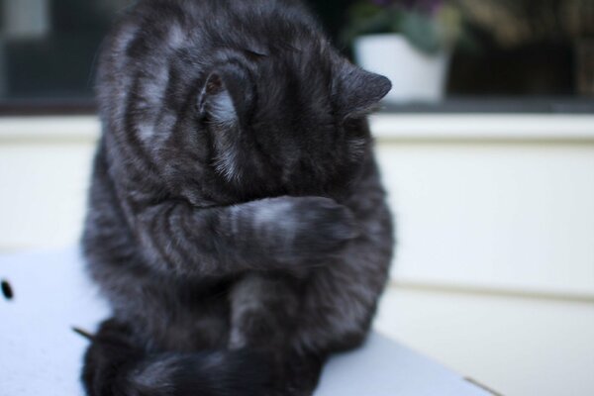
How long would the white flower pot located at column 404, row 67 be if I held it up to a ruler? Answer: About 15 cm.
